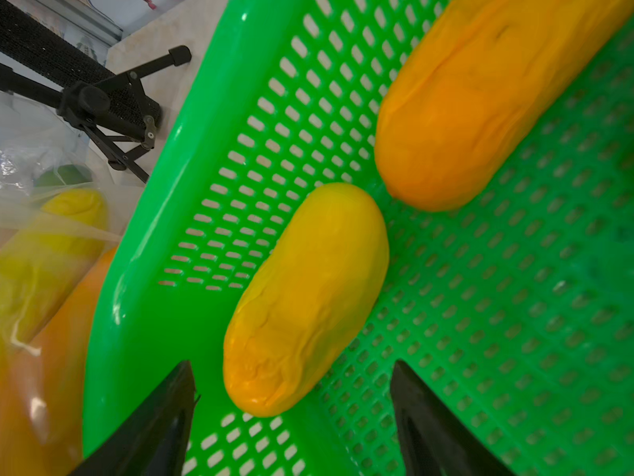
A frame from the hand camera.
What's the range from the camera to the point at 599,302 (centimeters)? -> 10.8
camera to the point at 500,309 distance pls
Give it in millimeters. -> 122
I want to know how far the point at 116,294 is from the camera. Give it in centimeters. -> 11.7
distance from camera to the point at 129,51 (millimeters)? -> 379
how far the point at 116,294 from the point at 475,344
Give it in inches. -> 6.5
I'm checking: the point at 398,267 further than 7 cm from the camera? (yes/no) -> yes
